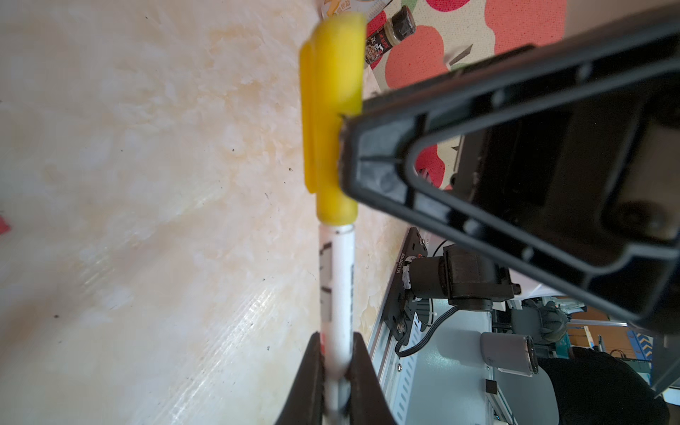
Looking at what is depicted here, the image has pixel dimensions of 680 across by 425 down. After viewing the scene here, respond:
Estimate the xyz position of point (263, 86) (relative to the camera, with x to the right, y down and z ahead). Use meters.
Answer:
(-0.078, -0.124, 0.262)

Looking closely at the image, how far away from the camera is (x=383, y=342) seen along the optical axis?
13.09 inches

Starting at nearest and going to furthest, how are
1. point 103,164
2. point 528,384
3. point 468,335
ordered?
point 103,164
point 468,335
point 528,384

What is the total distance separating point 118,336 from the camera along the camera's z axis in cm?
14.0

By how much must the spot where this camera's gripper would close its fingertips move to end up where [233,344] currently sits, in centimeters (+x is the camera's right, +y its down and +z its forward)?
(-7.9, 5.0, 9.3)

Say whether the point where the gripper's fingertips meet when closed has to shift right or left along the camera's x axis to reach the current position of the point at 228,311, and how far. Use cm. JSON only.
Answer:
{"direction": "left", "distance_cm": 8.4}

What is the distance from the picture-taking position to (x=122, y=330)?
0.142m

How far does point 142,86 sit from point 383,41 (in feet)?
1.220

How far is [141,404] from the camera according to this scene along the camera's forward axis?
0.465ft

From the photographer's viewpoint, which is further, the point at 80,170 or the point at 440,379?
the point at 440,379

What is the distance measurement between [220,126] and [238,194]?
0.197ft

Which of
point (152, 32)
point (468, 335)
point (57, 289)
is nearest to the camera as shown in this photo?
point (57, 289)

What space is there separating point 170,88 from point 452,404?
24.89 inches

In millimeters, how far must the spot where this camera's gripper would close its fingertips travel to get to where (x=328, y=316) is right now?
34

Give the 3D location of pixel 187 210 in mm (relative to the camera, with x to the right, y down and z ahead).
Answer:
(-112, 2, 181)

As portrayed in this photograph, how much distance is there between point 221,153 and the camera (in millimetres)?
211

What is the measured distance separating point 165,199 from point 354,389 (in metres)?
0.174

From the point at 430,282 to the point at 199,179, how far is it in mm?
339

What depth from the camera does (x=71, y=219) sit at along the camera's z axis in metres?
0.135

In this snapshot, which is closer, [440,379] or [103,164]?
[103,164]

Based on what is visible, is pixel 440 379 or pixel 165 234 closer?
pixel 165 234

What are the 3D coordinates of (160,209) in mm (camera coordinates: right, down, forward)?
(-124, 1, 168)

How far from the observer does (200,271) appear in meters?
0.180

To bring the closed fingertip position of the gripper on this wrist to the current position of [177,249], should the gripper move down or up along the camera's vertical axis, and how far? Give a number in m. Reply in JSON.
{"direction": "up", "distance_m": 0.023}

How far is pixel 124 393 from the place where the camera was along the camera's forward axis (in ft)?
0.451

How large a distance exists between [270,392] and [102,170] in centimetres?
19.9

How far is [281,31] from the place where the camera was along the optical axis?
0.304m
